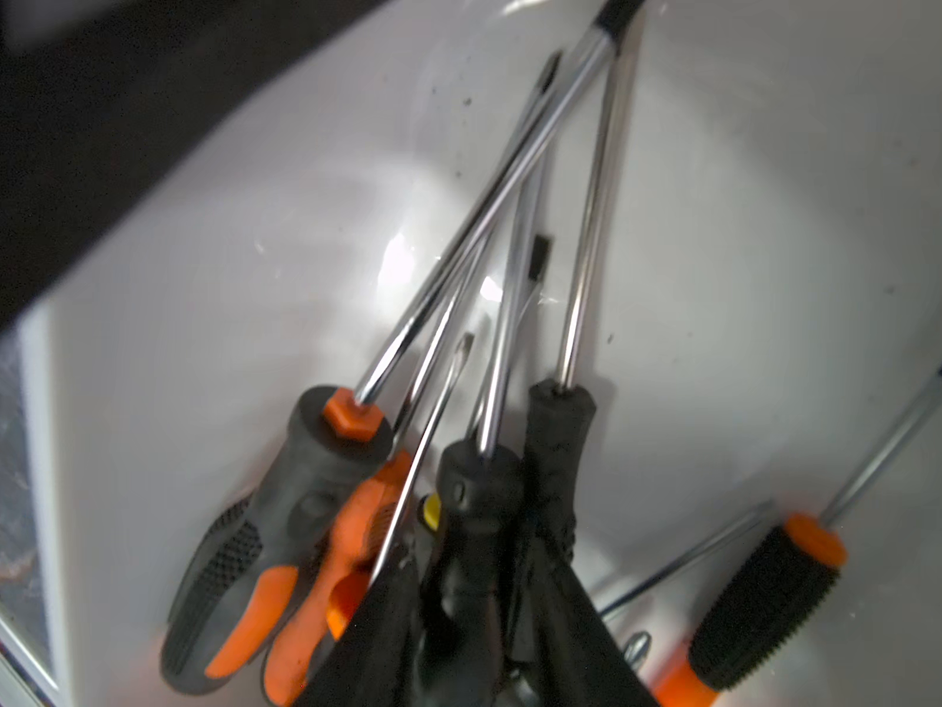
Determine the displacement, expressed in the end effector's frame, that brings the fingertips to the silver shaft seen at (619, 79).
Right 0.029 m; up 0.097 m; forward 0.029 m
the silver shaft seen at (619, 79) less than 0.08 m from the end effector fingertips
No
